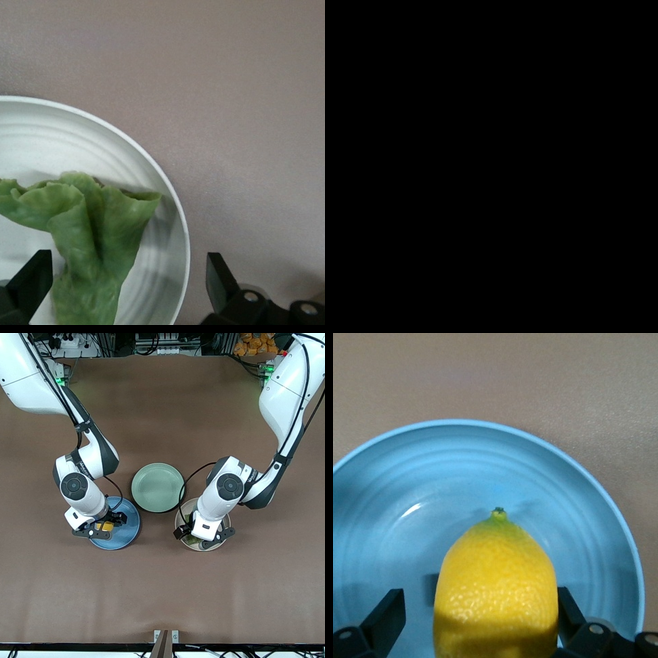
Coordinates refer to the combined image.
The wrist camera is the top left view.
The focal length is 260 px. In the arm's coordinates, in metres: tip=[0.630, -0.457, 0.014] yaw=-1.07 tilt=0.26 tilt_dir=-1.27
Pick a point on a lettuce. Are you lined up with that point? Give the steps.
Lettuce: pixel (87, 237)
Going straight down, the gripper lands at: (129, 264)
Error right in the picture ≈ -0.026 m
Error up in the picture ≈ 0.026 m
Picture right, in the arm's axes = (cos(yaw), sin(yaw)) = (cos(-1.07), sin(-1.07)) = (0.480, -0.877)
Picture up, in the arm's axes = (-sin(yaw), cos(yaw)) = (0.877, 0.480)
Move = error right · picture right + error up · picture up = -0.026 · (0.480, -0.877) + 0.026 · (0.877, 0.480) = (0.010, 0.035) m
New position = tip + move = (0.630, -0.457) + (0.010, 0.035) = (0.640, -0.422) m
Distance to move = √(0.010² + 0.035²) = 0.036 m
Lined up (within 0.02 m)? 0.036 ≥ 0.02, so no
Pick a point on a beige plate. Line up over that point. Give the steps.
Beige plate: pixel (9, 129)
Going straight down, the gripper lands at: (129, 264)
Error right in the picture ≈ -0.065 m
Error up in the picture ≈ 0.086 m
Picture right, in the arm's axes = (cos(yaw), sin(yaw)) = (cos(-1.07), sin(-1.07)) = (0.480, -0.877)
Picture up, in the arm's axes = (-sin(yaw), cos(yaw)) = (0.877, 0.480)
Move = error right · picture right + error up · picture up = -0.065 · (0.480, -0.877) + 0.086 · (0.877, 0.480) = (0.044, 0.098) m
New position = tip + move = (0.630, -0.457) + (0.044, 0.098) = (0.674, -0.359) m
Distance to move = √(0.044² + 0.098²) = 0.107 m
Lined up before moving (within 0.02 m)? 0.107 ≥ 0.02, so no
